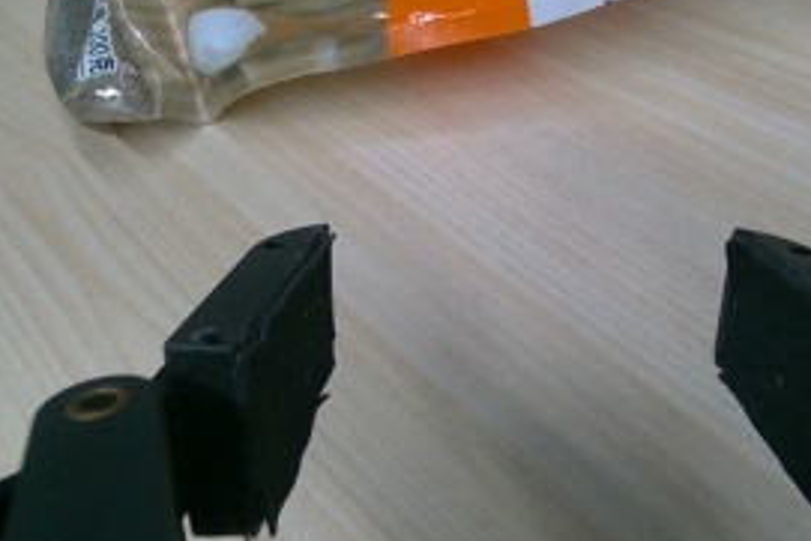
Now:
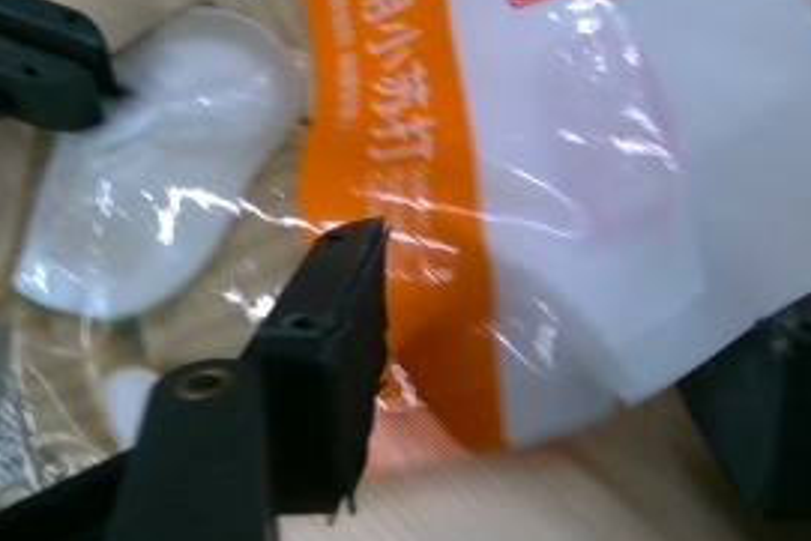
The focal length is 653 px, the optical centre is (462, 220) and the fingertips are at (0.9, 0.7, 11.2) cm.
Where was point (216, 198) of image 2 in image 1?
out of view
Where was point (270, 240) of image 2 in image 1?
out of view
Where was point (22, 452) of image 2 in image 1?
[112, 55]
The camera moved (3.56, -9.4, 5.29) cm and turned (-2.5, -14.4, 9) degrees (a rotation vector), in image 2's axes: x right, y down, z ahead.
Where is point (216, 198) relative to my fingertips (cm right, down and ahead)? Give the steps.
Match in image 1: out of view, so can't triangulate
Depth by eye ≈ 14.5 cm
Right of the camera = (x − centre x) × depth ÷ focal length = (216 − 462) × 14.5 ÷ 653 = -5.5 cm
Down from the camera = (y − centre y) × depth ÷ focal length = (198 − 220) × 14.5 ÷ 653 = -0.5 cm
From the fingertips = (right, down, depth) − fingertips = (-5.5, -0.5, 14.5) − (0.9, 0.7, 11.2) = (-6.4, -1.2, 3.3) cm
Between the fingers? no
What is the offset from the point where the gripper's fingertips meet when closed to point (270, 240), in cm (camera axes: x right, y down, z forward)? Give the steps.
Match in image 1: out of view, so can't triangulate
Depth by eye ≈ 13.0 cm
Right of the camera = (x − centre x) × depth ÷ focal length = (270 − 462) × 13.0 ÷ 653 = -3.8 cm
Down from the camera = (y − centre y) × depth ÷ focal length = (240 − 220) × 13.0 ÷ 653 = 0.4 cm
From the fingertips = (right, down, depth) − fingertips = (-3.8, 0.4, 13.0) − (0.9, 0.7, 11.2) = (-4.7, -0.3, 1.8) cm
Between the fingers? no
